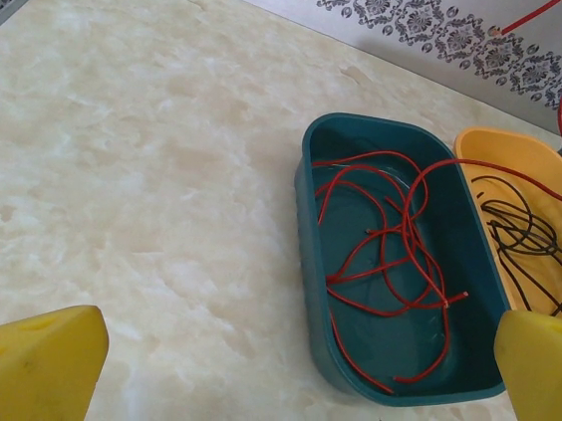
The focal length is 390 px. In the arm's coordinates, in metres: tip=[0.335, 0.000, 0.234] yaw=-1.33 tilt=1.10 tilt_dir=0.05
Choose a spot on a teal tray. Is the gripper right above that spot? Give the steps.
Teal tray: pixel (307, 193)
Spot straight below the gripper: (188, 409)
Gap right in the image ≈ 0.060 m
Gap up in the image ≈ 0.146 m
Image right, in the arm's axes = (cos(yaw), sin(yaw)) = (cos(-1.33), sin(-1.33)) = (0.238, -0.971)
Image up, in the arm's axes = (-sin(yaw), cos(yaw)) = (0.971, 0.238)
Move = gap right × image right + gap up × image up = 0.060 × (0.238, -0.971) + 0.146 × (0.971, 0.238) = (0.156, -0.024) m
Target = tip + move = (0.335, 0.000) + (0.156, -0.024) = (0.491, -0.024) m
Distance to move = √(0.156² + (-0.024)²) = 0.158 m
Lined up (within 0.02 m)? 0.158 ≥ 0.02, so no
